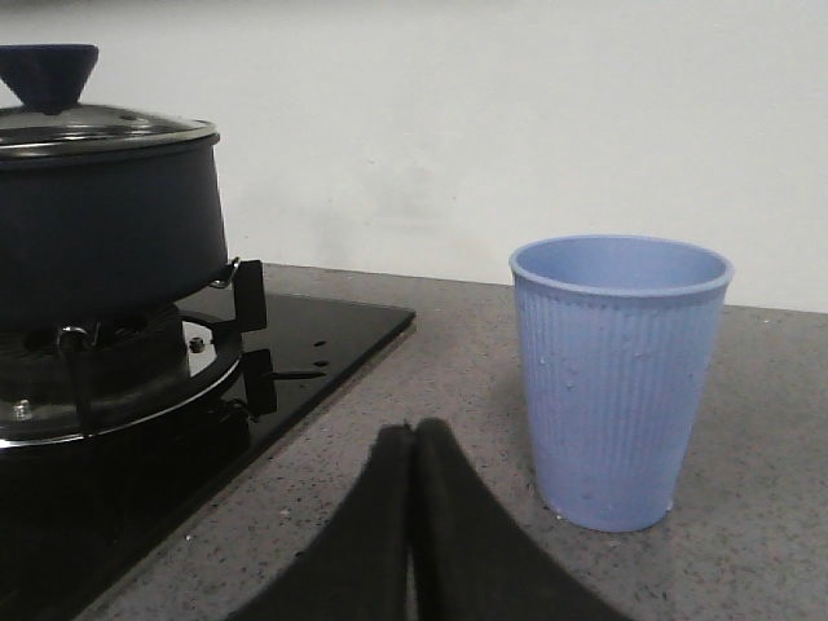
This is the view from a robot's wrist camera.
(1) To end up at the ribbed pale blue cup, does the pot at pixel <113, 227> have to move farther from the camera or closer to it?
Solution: Closer.
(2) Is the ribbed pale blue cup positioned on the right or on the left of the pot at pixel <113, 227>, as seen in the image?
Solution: Right.
